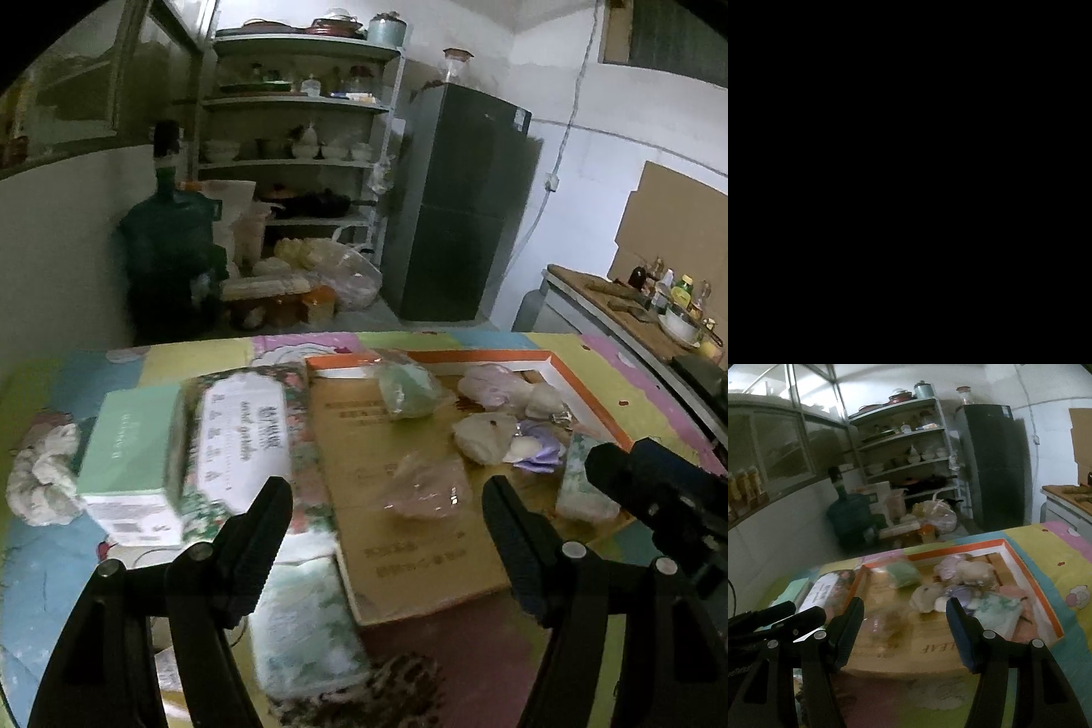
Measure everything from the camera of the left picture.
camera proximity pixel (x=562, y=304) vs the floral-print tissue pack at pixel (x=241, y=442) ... The floral-print tissue pack at pixel (x=241, y=442)
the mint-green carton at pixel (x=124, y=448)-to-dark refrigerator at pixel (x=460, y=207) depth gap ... 1571 mm
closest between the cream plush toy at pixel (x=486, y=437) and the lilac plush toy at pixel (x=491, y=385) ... The cream plush toy
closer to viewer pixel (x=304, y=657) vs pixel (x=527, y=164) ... Pixel (x=304, y=657)
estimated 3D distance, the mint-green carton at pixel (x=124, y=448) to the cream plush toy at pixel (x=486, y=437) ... 247 mm
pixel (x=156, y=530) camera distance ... 163 mm
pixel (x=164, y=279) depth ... 776 mm
